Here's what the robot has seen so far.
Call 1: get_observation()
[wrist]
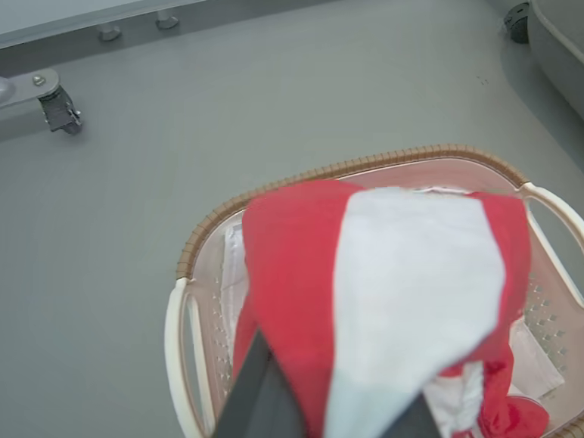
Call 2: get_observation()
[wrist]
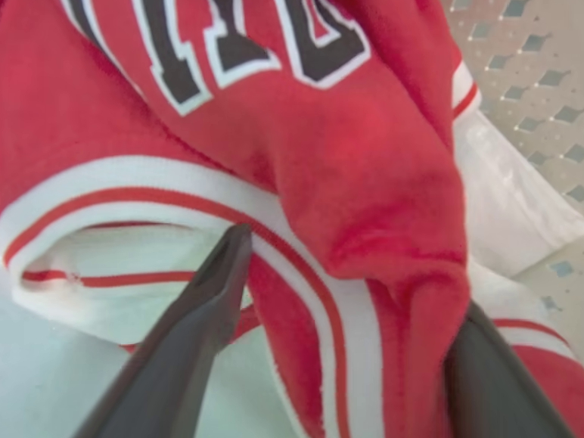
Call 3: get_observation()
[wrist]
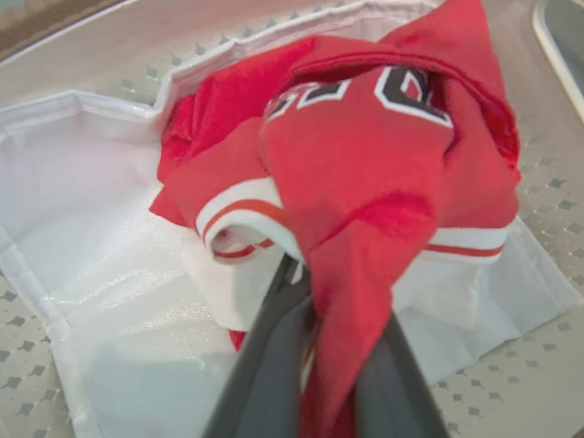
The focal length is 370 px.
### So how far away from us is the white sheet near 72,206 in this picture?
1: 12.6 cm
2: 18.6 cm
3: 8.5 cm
2

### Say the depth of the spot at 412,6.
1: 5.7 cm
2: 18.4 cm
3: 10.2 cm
2

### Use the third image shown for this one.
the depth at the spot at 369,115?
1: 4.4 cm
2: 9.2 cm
2

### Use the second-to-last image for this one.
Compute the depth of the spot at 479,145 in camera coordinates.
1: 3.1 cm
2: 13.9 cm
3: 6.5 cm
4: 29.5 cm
2

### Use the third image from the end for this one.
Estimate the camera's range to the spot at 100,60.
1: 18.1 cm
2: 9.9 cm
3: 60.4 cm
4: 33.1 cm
3

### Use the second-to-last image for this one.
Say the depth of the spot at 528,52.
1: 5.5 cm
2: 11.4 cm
2

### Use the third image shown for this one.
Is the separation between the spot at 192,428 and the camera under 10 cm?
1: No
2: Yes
1

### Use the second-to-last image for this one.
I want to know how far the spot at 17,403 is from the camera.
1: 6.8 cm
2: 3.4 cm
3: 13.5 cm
3

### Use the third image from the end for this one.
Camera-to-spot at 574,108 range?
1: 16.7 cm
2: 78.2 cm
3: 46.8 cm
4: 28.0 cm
3

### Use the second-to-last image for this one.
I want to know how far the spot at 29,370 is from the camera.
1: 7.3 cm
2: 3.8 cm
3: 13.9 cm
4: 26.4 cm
3

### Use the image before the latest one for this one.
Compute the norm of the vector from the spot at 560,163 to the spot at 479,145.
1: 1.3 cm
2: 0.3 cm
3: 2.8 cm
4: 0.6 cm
3

